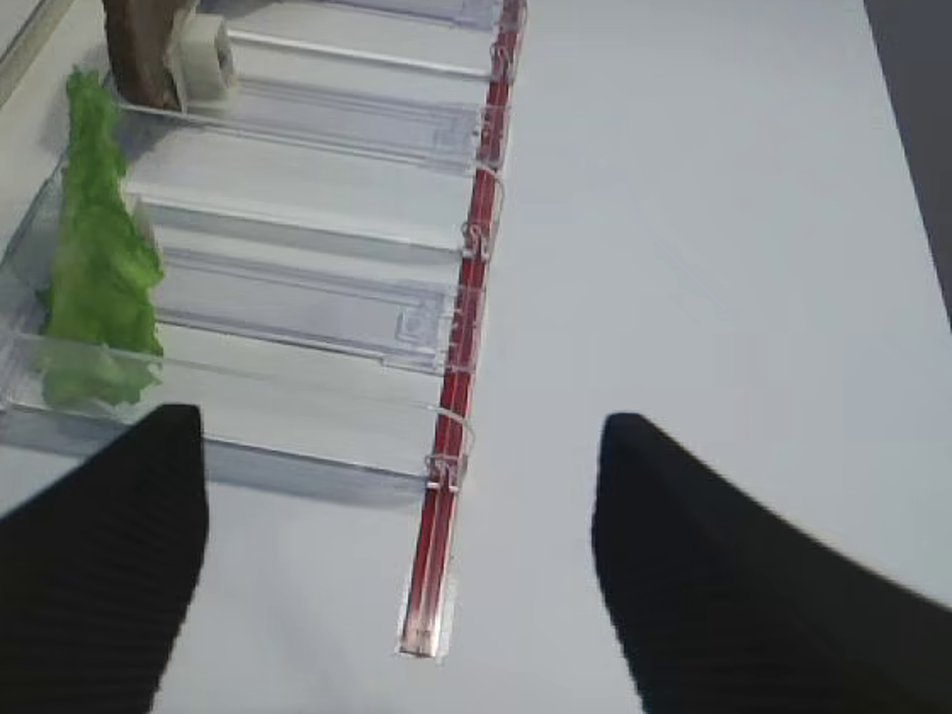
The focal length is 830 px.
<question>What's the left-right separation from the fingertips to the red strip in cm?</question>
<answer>0.4 cm right</answer>
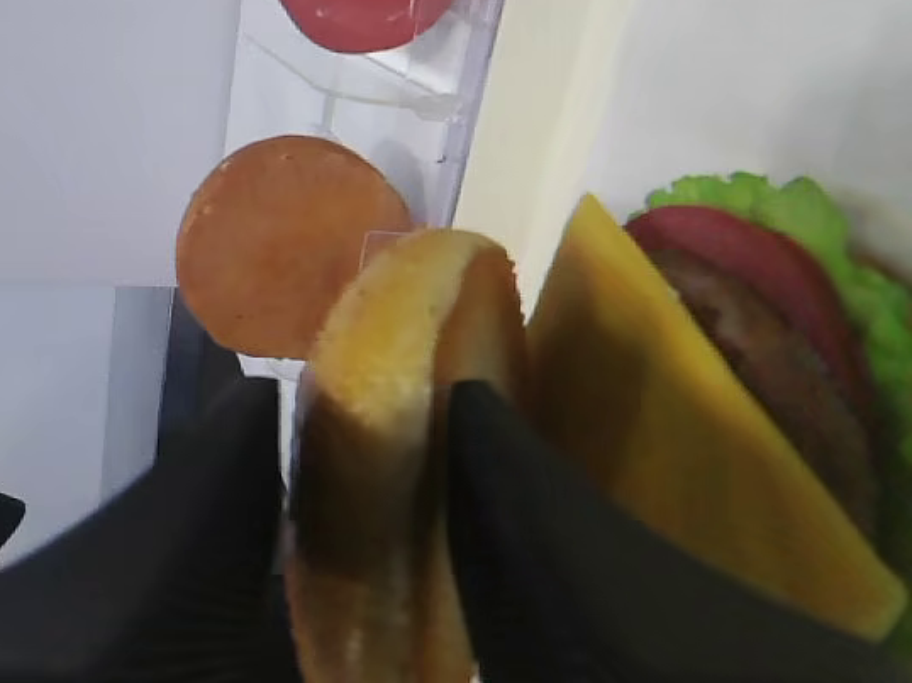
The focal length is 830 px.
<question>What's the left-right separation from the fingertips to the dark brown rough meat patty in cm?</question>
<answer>6.3 cm right</answer>
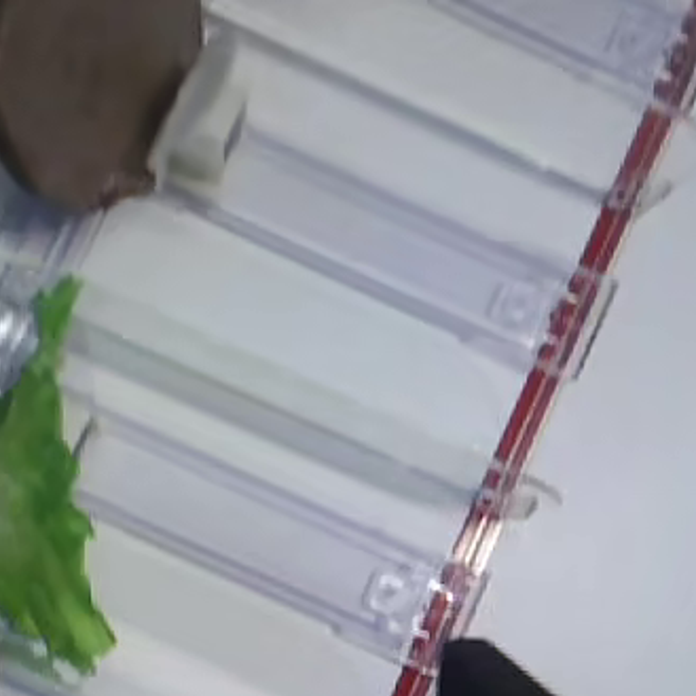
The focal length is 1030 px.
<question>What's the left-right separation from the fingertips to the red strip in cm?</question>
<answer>16.2 cm right</answer>
